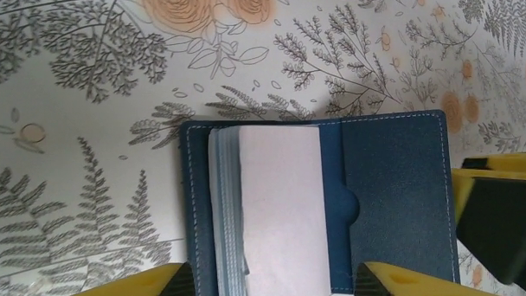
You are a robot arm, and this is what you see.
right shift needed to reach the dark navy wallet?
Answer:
yes
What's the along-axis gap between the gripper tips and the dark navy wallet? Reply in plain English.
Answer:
97 millimetres from the fingertips.
